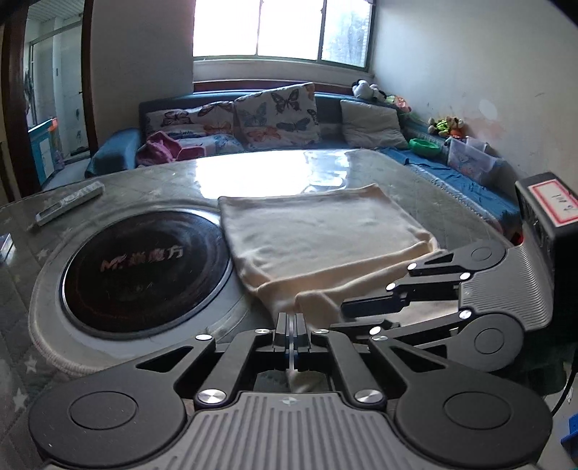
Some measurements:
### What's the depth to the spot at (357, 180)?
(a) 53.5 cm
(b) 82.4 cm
(a) 53.5 cm

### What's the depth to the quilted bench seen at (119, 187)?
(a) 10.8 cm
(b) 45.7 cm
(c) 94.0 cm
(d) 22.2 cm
(b) 45.7 cm

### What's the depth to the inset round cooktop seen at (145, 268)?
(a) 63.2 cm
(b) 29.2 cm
(b) 29.2 cm

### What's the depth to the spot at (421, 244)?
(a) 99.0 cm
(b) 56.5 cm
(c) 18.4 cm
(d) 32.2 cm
(d) 32.2 cm

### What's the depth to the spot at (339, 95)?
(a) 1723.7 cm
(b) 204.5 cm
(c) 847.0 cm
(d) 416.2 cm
(b) 204.5 cm

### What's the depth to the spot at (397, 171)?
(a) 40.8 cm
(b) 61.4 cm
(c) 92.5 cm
(b) 61.4 cm

